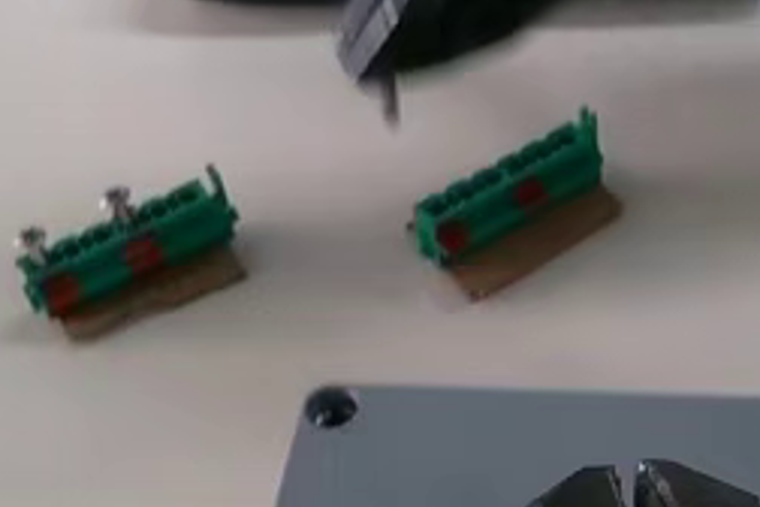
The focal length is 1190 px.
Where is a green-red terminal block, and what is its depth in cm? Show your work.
Position in the image: (496, 200)
Opposite edges: (418, 244), (597, 144)
Apparent size = sqrt((597 - 418)^2 + (244 - 144)^2) = 205 px
True size ≈ 4.8 cm
Distance = focal length * true size / apparent size = 1190 * 4.8 / 205 = 27.9 cm
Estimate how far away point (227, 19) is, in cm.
34.5
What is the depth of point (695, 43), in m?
0.320
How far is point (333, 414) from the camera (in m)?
0.182
